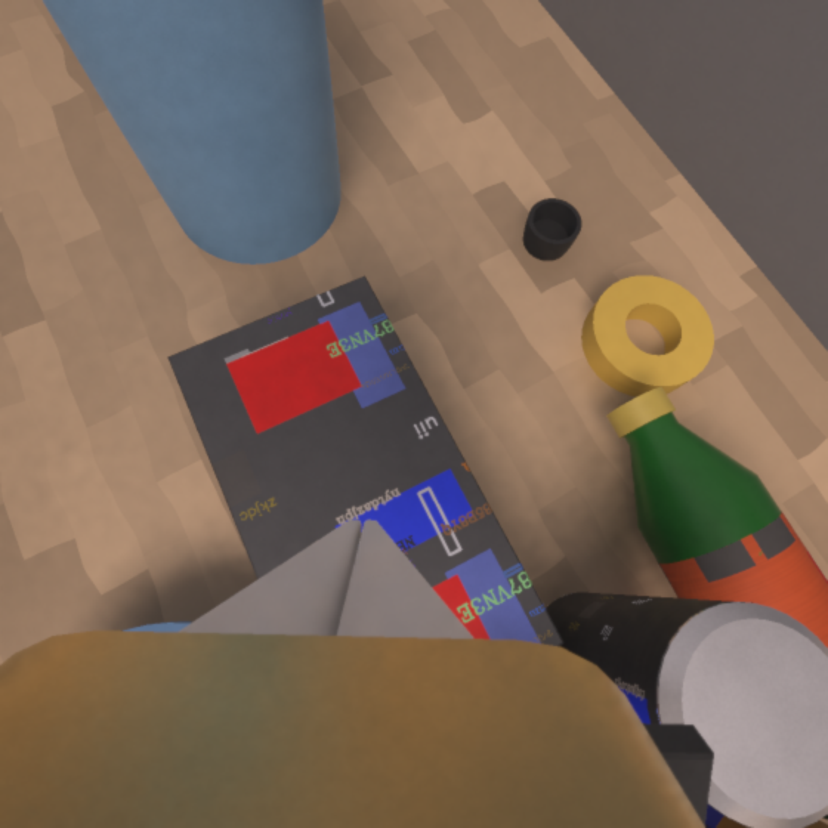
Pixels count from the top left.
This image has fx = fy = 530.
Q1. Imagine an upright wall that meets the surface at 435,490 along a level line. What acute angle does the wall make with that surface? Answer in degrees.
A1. Around 90°.

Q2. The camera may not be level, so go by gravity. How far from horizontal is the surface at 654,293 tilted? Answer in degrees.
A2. Around 0°.

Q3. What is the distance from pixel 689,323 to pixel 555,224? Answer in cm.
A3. Around 10.0 centimetres.

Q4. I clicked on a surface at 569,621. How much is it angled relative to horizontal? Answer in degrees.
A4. Around 90°.

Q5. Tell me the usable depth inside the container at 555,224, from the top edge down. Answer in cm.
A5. Around 1.5 centimetres.

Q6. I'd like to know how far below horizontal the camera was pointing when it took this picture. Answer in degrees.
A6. Around 72°.

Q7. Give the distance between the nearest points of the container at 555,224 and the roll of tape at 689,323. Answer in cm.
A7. Around 3.5 centimetres.

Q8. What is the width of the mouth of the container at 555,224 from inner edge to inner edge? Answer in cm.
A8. Around 2.7 centimetres.

